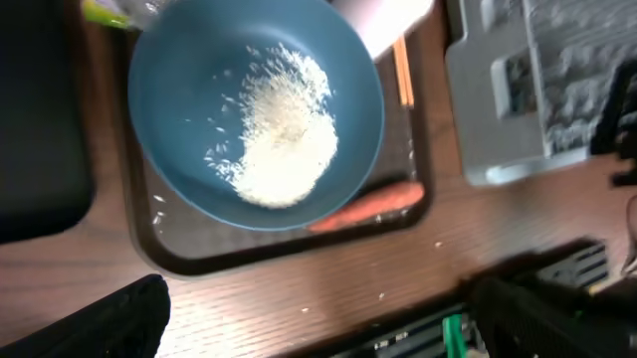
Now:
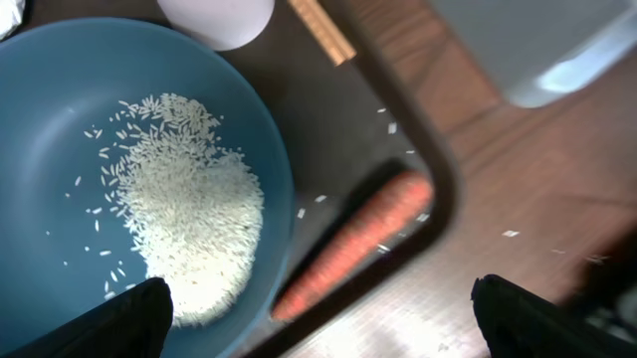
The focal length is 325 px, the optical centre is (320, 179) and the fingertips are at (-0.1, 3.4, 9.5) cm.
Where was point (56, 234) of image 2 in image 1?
[197, 94]
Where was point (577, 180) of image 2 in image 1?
[476, 231]
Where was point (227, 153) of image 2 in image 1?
[325, 113]
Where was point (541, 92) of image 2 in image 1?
[484, 177]
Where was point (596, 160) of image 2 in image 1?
[487, 226]
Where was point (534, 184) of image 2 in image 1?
[459, 223]
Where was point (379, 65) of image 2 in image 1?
[424, 117]
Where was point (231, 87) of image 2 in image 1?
[363, 83]
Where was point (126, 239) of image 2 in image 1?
[239, 128]
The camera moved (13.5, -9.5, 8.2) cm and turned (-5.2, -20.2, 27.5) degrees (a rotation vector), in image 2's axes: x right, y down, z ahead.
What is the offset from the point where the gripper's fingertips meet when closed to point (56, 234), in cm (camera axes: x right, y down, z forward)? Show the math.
Match in image 1: (197, 94)
Lens distortion: small
Without the rotation = (197, 94) rotated by (5.2, 20.2, -27.5) degrees = (282, 108)
Parallax in x = 282 - 56 = 226 px
Pixels from centre = 282 - 320 = -38 px
Depth = (focal length * move right - pixels from centre * move ahead) / parallax = (325 * 13.5 - (-38) * 8.2) / 226 = (4387.5 - (-311.6)) / 226 = 4699.1 / 226 = 20.8 cm
Right of the camera ~ -17.2 cm
Down from the camera ~ 3.5 cm
From the fingertips = (right, down, depth) - fingertips = (-17.2, 3.5, 20.8) - (-0.1, 3.4, 9.5) = (-17.1, 0.1, 11.3) cm
Would the fingertips close on that exact spot? no
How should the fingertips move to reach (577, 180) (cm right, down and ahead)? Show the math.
Match in image 1: (476, 231)
Lens distortion: small
Without the rotation = (476, 231) rotated by (5.2, 20.2, -27.5) degrees = (652, 79)
Parallax in y = 79 - 180 = -101 px
Pixels from centre = 79 - 179 = -100 px
Depth = (focal length * move down - pixels from centre * move ahead) / parallax = (325 * (-9.5) - (-100) * 8.2) / (-101) = (-3087.5 - (-820)) / (-101) = -2267.5 / (-101) = 22.5 cm
Right of the camera ~ 18.1 cm
Down from the camera ~ 0.0 cm
From the fingertips = (right, down, depth) - fingertips = (18.1, 0.0, 22.5) - (-0.1, 3.4, 9.5) = (18.2, -3.4, 13.0) cm
Would the fingertips close on that exact spot? no
